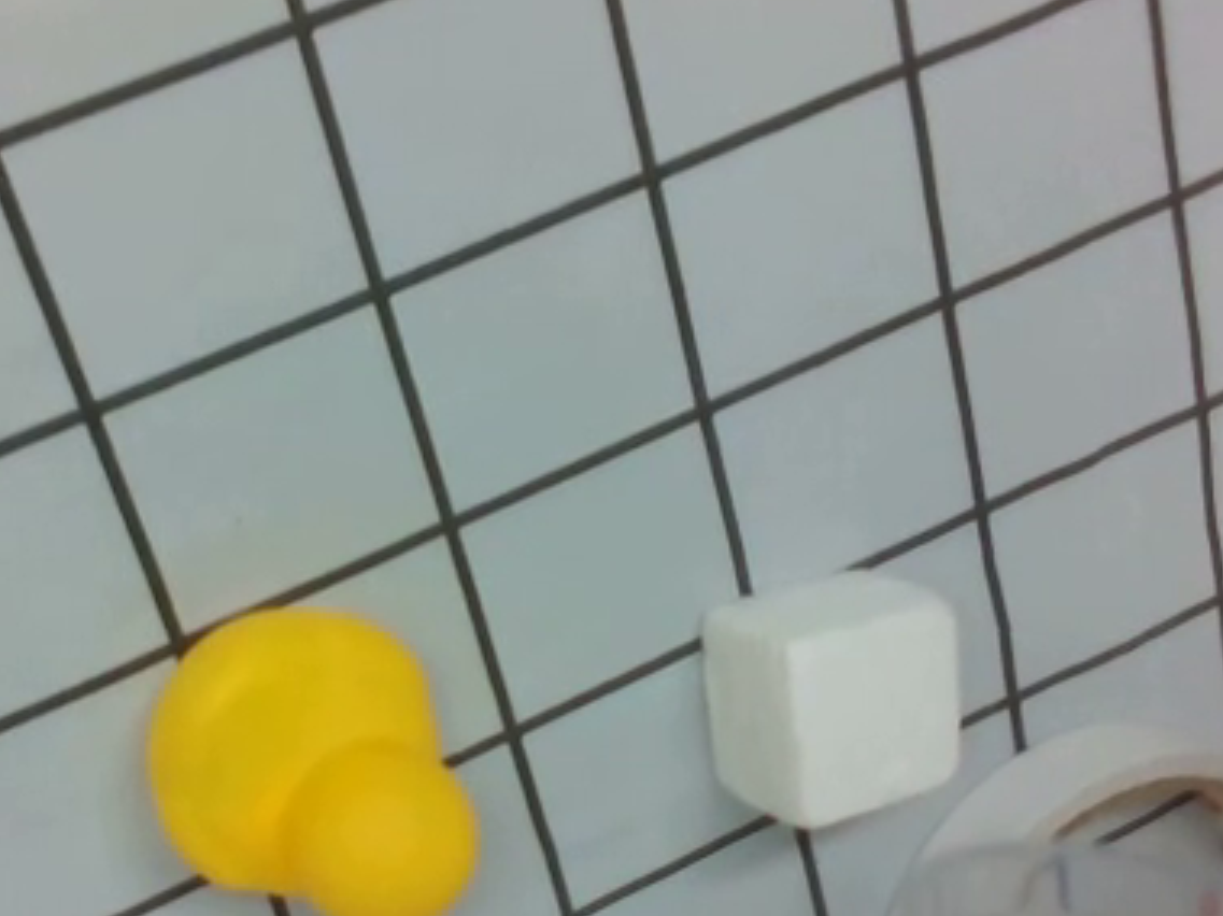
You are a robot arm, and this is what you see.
In reality, the yellow duck is 6.4 centimetres wide.
The white cube is approximately 5.1 centimetres in width.
The depth of the yellow duck is 35.8 centimetres.
Relative to the camera, the white cube sits at a depth of 40.6 centimetres.
